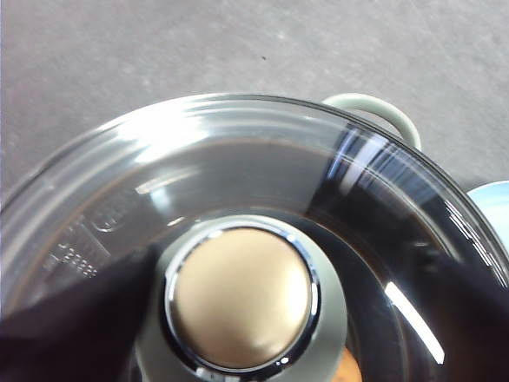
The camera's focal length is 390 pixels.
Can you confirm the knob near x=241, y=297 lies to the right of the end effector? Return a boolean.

False

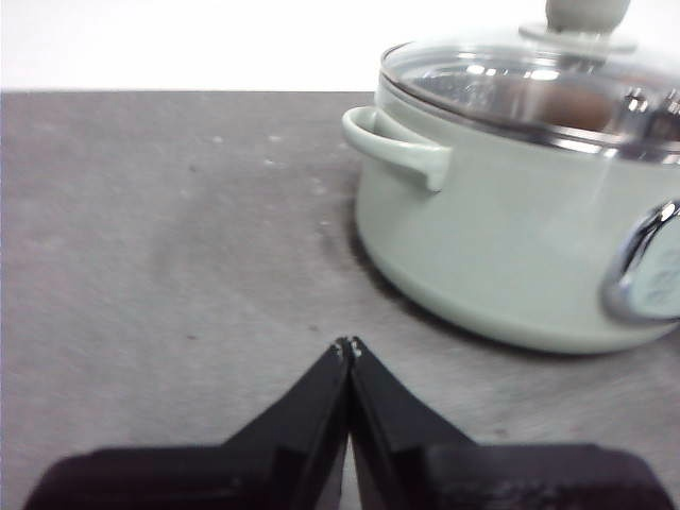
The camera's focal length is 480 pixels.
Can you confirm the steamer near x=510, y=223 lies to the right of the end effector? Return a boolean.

True

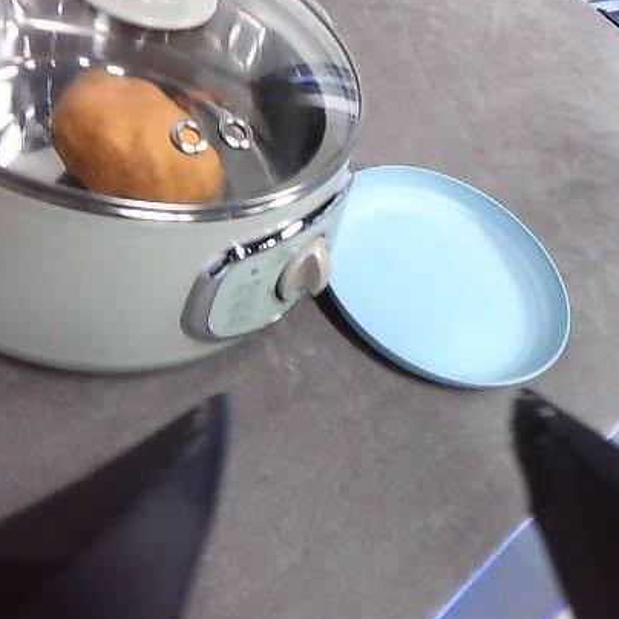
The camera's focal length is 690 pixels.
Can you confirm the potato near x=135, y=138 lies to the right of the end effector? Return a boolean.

False

